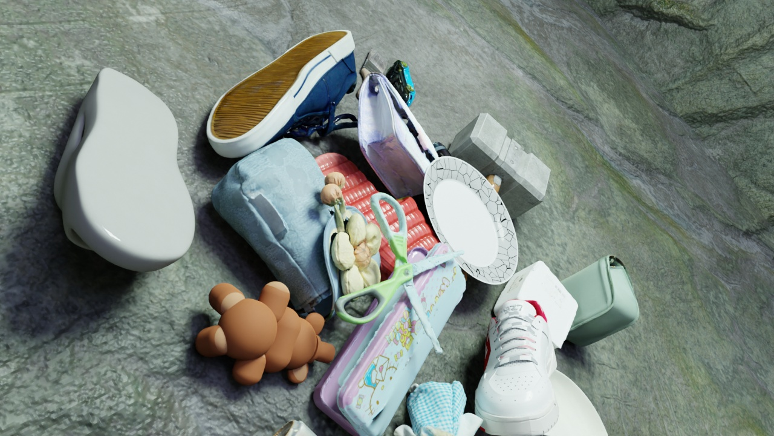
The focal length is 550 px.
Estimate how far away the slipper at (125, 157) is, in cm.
50.3
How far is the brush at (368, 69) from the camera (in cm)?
92.2
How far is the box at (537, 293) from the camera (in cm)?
80.7
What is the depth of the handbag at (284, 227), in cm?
57.8
